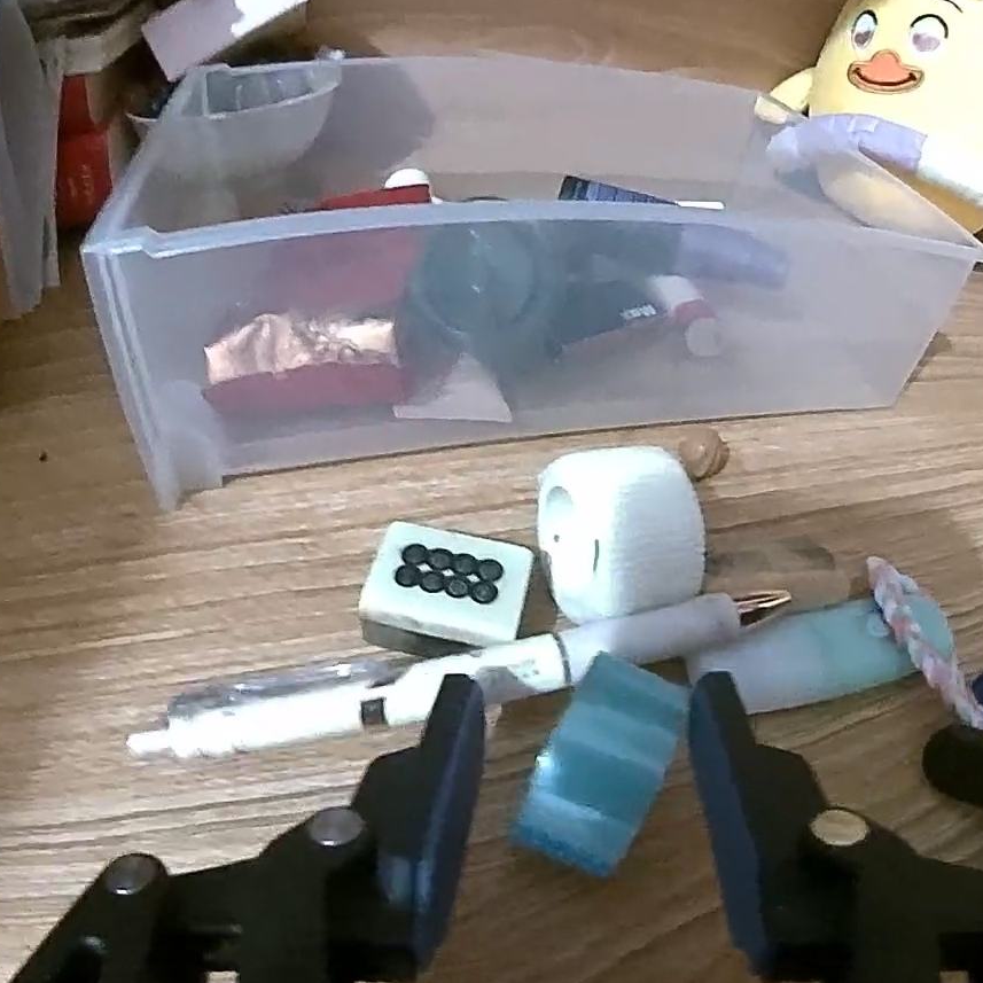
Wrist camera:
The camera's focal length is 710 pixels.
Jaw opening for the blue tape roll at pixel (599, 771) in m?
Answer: Around 0.019 m across.
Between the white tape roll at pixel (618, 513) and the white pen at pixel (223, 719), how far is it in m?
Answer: It comes to 0.091 m.
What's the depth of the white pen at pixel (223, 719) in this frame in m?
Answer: About 0.122 m.
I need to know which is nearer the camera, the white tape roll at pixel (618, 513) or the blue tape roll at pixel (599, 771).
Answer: the blue tape roll
